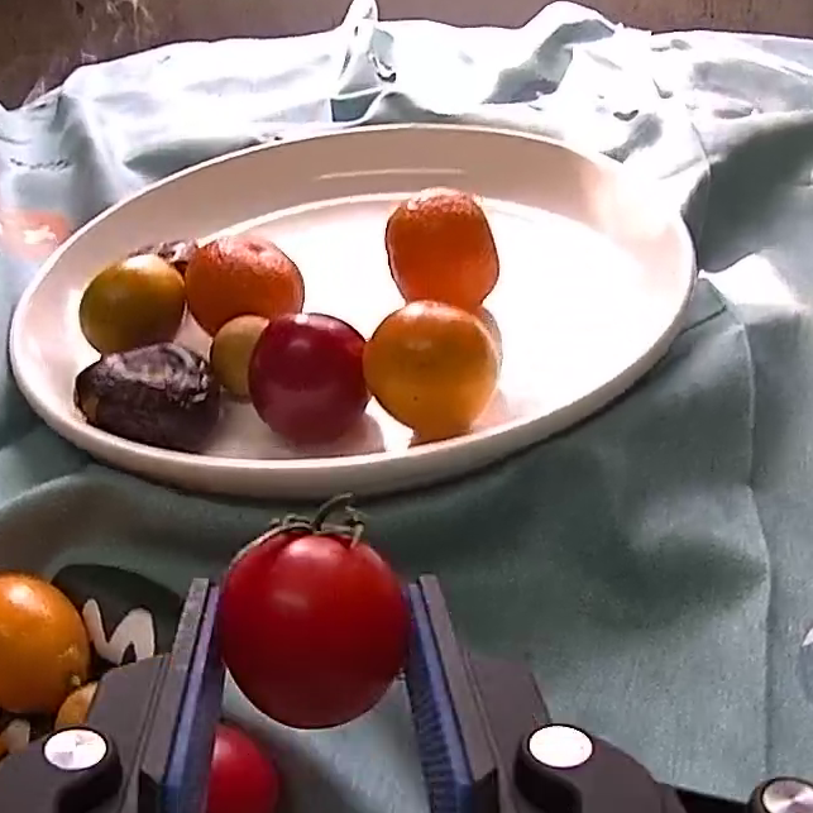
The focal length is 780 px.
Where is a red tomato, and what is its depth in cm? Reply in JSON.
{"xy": [312, 626], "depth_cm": 10.4}
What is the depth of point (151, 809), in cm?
7.0
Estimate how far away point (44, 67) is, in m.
1.260
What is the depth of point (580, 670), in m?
0.170
